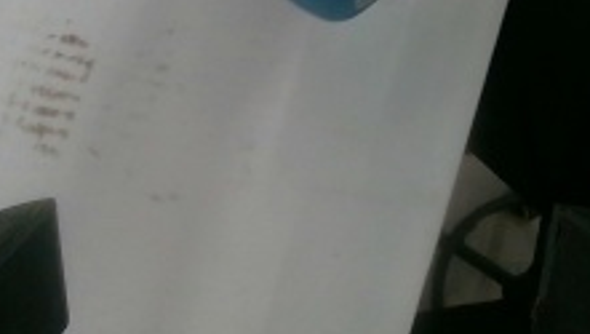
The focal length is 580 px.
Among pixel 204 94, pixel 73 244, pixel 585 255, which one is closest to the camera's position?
pixel 585 255

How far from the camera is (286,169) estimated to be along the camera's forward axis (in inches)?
13.41

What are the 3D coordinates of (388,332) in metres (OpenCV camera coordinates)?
(0.053, 0.096, 0.336)

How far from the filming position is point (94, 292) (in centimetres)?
31.6

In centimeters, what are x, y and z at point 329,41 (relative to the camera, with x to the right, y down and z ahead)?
(2.0, -7.5, 35.4)

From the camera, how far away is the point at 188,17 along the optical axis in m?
0.34

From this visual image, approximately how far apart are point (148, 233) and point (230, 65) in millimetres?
110

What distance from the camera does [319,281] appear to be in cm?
33.5

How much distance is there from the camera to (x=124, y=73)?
33.5 centimetres

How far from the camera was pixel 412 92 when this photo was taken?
0.36 meters

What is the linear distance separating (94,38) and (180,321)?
172 millimetres

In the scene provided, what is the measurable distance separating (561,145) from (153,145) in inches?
13.08

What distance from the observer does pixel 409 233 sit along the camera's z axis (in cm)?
34.6

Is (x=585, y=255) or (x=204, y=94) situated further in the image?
(x=204, y=94)

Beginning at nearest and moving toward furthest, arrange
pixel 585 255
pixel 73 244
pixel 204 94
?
pixel 585 255 < pixel 73 244 < pixel 204 94

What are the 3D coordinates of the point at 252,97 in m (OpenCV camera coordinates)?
(-0.026, -0.041, 0.343)

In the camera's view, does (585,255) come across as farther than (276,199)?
No

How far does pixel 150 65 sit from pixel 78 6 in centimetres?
5.6

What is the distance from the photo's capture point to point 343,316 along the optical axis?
0.33 m

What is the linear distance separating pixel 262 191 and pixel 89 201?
10.0 centimetres

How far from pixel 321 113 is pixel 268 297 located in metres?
0.11

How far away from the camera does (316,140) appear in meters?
0.34
